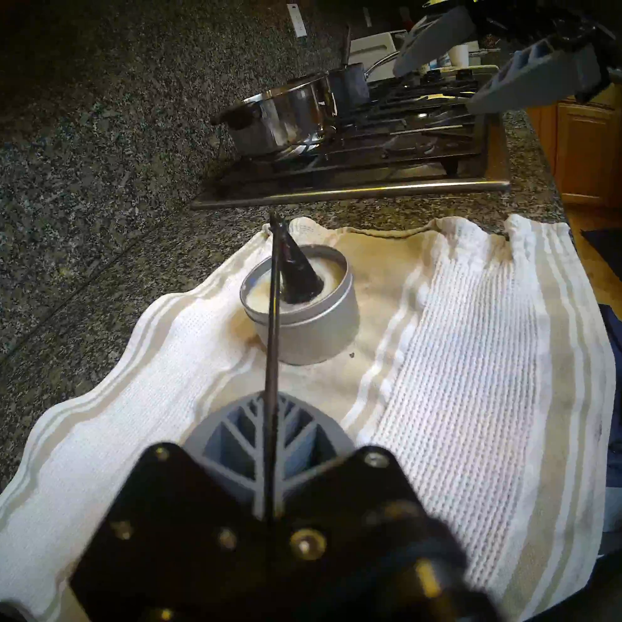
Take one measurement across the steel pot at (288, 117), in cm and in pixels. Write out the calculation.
True size ~ 18.3 cm
Edge pixels: (231, 137), (333, 102)
Apparent size = sqrt((333 - 231)**2 + (137 - 102)**2) = 108 px
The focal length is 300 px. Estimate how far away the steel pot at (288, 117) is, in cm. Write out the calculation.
Distance = focal length * true size / apparent size = 300 * 18.3 / 108 = 50.8 cm
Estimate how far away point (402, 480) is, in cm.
6.4
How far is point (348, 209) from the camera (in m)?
0.376
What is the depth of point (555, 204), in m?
0.254
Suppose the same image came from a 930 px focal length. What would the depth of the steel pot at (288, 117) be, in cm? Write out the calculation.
Distance = focal length * true size / apparent size = 930 * 18.3 / 108 = 157.6 cm
